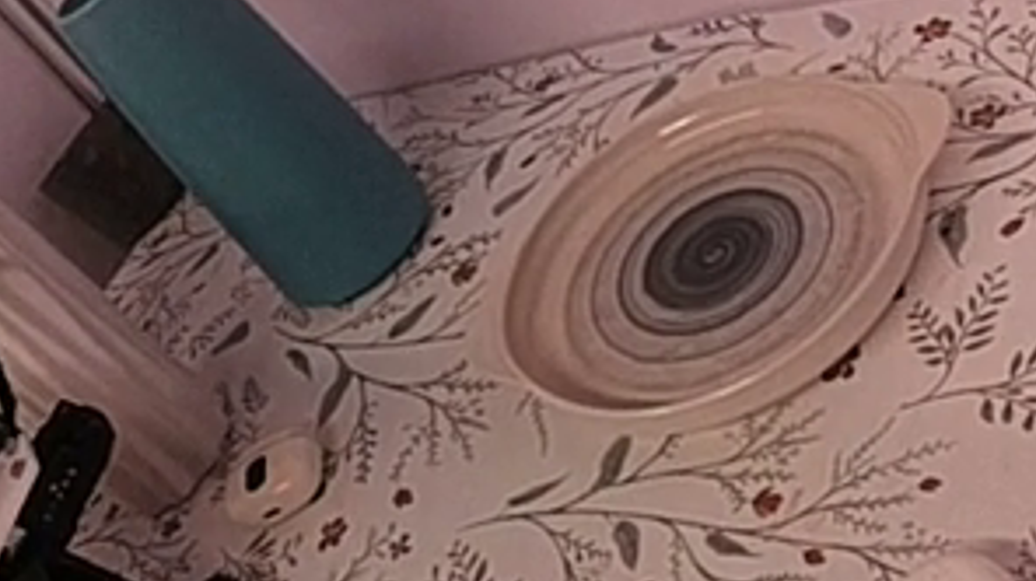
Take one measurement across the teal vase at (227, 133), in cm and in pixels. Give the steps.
True size ≈ 8.5 cm
Edge pixels: (181, 177), (306, 59)
Apparent size = √((306 - 181)² + (177 - 59)²) = 172 px
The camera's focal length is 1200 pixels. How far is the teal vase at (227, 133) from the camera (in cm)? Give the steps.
Distance from the camera = focal length × true size / apparent size = 1200 × 8.5 / 172 = 59.3 cm
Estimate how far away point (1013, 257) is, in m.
0.416
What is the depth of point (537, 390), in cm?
46.0
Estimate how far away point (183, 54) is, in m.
0.515
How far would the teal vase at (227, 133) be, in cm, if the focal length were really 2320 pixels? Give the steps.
Distance from the camera = focal length × true size / apparent size = 2320 × 8.5 / 172 = 114.7 cm
